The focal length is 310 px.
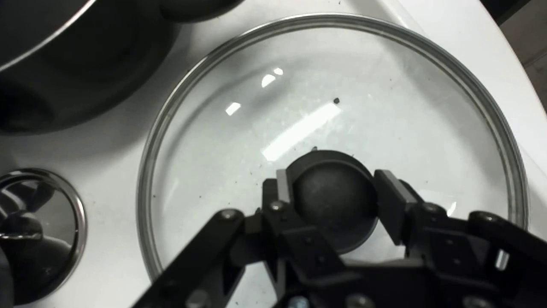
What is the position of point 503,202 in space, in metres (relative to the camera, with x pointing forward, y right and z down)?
(0.227, 0.166, 0.034)

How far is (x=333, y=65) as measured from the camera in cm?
25.7

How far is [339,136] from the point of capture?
0.246 meters

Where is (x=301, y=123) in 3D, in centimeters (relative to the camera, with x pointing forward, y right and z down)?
(24.9, 2.2, -2.5)

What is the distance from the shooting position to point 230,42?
0.718ft

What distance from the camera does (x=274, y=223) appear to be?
0.375 feet

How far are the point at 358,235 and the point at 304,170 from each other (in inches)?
1.66

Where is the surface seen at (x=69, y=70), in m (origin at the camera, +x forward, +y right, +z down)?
(0.175, -0.114, -0.047)

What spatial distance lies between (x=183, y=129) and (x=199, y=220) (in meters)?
0.073

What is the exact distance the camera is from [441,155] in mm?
238

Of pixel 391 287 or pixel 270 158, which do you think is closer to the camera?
pixel 391 287

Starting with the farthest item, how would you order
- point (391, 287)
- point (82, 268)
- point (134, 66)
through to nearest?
point (82, 268) → point (134, 66) → point (391, 287)

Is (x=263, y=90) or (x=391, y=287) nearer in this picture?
(x=391, y=287)

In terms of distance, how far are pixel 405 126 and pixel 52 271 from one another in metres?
0.289

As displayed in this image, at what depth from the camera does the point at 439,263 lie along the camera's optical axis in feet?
0.293

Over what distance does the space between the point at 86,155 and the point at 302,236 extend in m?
0.226

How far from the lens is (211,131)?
0.250 m

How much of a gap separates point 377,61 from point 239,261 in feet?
0.675

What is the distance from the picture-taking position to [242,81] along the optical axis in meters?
0.257

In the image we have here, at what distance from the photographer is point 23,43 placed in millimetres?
265

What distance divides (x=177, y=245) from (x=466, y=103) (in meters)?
0.243

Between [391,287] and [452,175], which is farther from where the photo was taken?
[452,175]

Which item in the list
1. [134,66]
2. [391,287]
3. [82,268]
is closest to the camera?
[391,287]
